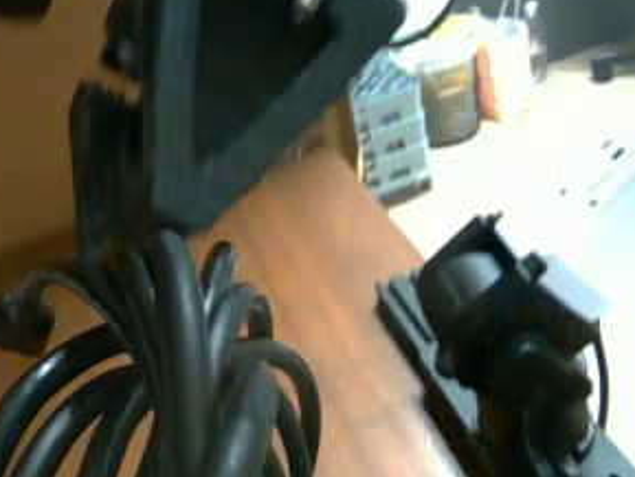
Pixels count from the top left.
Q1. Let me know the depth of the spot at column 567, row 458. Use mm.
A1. 438 mm

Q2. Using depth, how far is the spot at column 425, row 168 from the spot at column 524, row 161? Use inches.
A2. 13.8 in

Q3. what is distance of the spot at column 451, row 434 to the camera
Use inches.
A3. 20.3 in

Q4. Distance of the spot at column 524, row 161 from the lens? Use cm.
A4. 250.7 cm

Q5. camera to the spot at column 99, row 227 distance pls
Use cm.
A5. 21.1 cm

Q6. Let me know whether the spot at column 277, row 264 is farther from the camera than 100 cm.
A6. no

